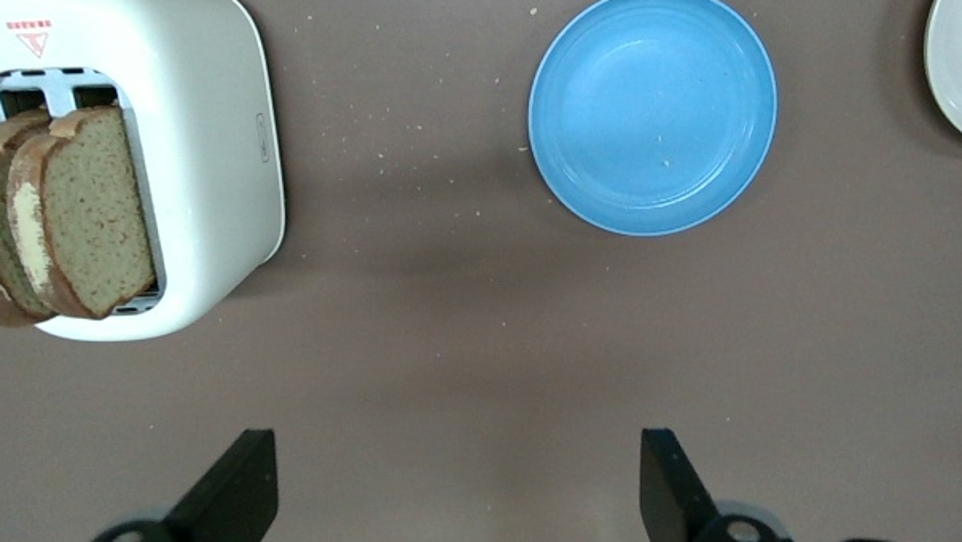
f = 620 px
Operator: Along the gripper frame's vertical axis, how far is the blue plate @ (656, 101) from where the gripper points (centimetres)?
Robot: up by 12
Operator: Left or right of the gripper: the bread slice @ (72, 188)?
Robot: left
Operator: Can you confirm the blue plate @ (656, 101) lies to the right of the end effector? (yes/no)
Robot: yes
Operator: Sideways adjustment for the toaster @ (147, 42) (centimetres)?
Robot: left by 19
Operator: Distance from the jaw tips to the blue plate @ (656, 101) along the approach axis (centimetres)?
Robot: 35
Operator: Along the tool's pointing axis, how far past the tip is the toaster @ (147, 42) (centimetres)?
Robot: 19
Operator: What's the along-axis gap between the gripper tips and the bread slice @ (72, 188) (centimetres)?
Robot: 15
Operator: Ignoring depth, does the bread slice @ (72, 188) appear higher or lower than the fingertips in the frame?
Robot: higher
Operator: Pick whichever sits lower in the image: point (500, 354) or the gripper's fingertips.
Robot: the gripper's fingertips
